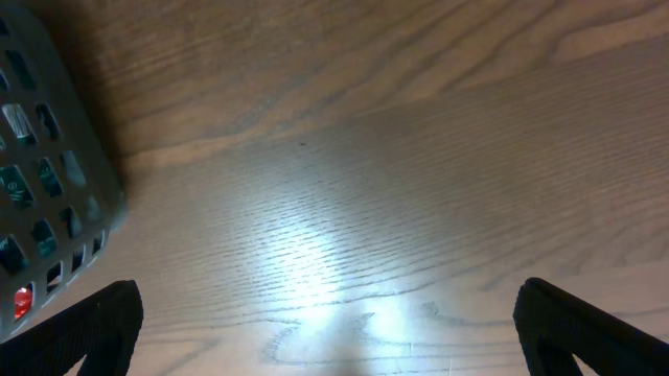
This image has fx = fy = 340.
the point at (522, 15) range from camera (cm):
23.5
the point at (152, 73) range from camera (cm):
27.0
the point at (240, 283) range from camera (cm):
32.5
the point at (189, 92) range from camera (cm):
27.2
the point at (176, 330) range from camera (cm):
34.9
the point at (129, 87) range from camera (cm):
27.5
